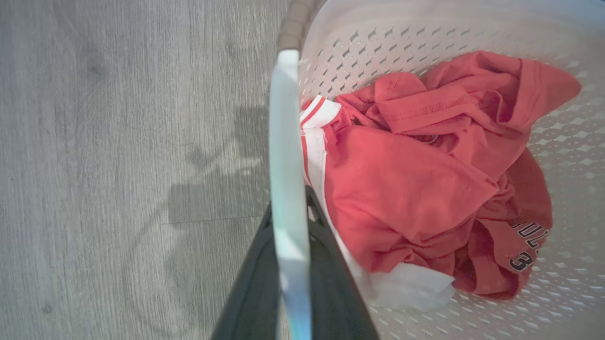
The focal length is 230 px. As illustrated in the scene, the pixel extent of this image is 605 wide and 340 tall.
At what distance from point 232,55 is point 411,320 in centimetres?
28.9

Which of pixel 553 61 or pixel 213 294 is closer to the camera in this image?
pixel 553 61

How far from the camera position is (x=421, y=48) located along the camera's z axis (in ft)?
0.54

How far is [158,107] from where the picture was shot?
0.23 meters

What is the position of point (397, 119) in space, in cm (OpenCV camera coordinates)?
(7.2, -3.3, 17.5)

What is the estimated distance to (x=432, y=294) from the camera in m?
0.18

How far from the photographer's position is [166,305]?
23.2cm

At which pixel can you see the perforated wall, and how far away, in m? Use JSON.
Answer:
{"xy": [368, 52], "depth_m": 0.155}

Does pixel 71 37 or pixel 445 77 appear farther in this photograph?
pixel 71 37

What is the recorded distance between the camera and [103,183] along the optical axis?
0.739ft

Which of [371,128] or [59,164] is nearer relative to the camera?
[371,128]

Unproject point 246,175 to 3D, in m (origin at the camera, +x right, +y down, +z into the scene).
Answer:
(-0.057, 0.013, 0.243)

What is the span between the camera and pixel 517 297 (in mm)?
180

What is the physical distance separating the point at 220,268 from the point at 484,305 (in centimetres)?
23.7

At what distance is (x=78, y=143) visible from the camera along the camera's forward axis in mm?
222

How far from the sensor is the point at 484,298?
0.591ft

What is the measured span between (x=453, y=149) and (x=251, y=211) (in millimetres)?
192

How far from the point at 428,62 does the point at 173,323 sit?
343 mm
